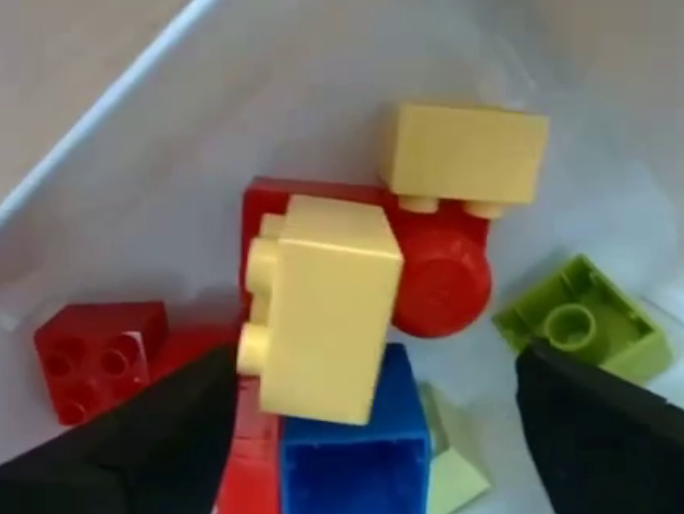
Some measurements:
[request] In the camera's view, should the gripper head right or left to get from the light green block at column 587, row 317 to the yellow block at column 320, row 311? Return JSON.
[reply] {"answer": "left"}
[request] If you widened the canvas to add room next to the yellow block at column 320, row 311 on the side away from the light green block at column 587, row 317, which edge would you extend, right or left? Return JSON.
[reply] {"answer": "left"}
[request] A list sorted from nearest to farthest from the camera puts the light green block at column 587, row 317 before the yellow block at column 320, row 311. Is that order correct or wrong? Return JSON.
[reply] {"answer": "wrong"}
